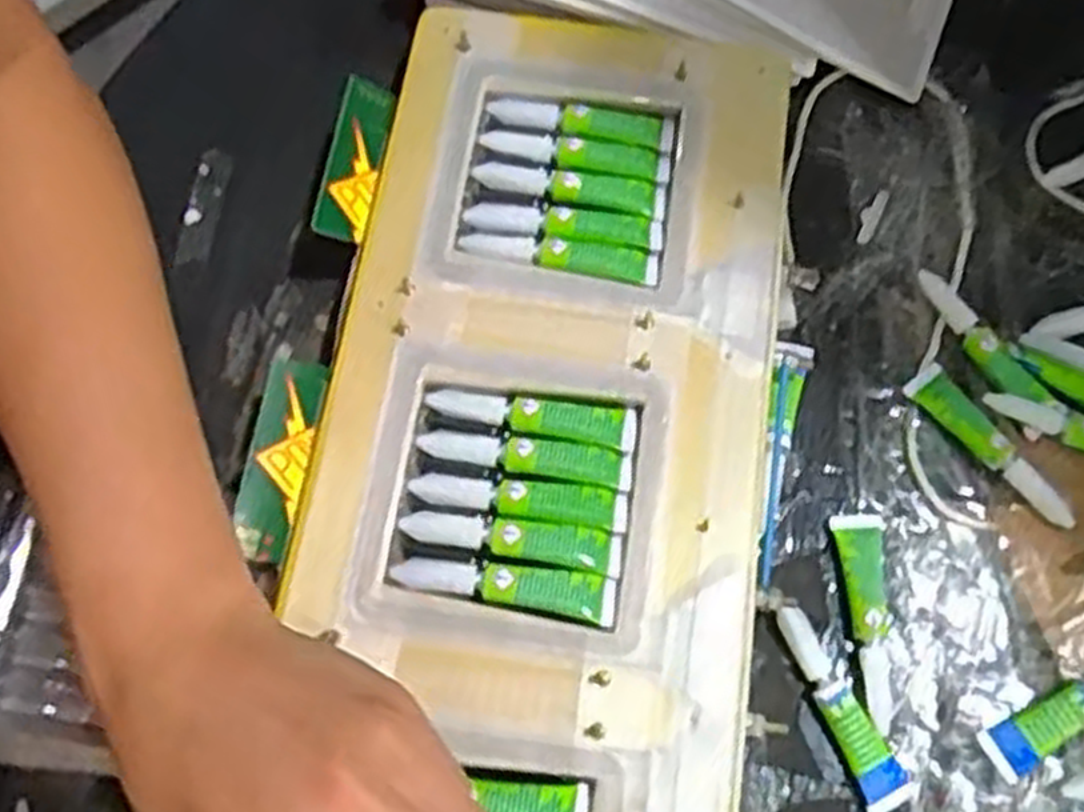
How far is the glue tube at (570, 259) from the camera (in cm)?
43.2
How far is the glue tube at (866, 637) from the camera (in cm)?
41.1
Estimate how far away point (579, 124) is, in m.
0.46
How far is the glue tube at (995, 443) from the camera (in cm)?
43.3
